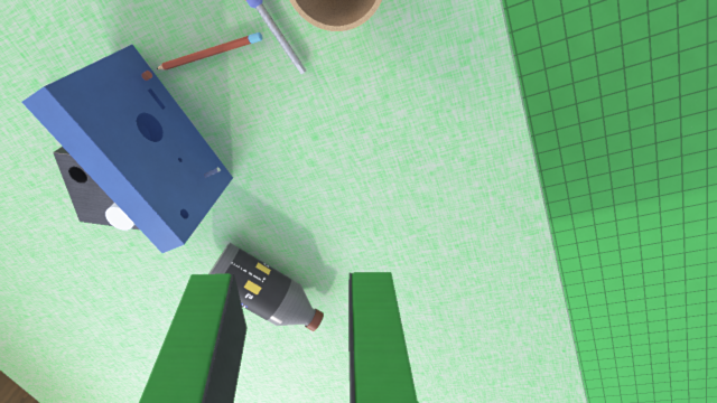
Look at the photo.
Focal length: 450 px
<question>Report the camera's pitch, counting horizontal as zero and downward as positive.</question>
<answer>~55°</answer>
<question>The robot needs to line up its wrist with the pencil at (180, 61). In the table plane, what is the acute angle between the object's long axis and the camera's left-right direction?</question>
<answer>~18°</answer>
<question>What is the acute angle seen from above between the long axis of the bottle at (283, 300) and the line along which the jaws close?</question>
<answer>~34°</answer>
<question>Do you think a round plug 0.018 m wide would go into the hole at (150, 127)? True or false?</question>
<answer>true</answer>
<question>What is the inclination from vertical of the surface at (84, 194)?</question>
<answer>~90°</answer>
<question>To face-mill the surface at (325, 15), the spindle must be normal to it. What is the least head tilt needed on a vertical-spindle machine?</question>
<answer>~86°</answer>
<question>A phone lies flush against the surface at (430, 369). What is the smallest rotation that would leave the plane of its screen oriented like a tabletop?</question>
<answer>~0°</answer>
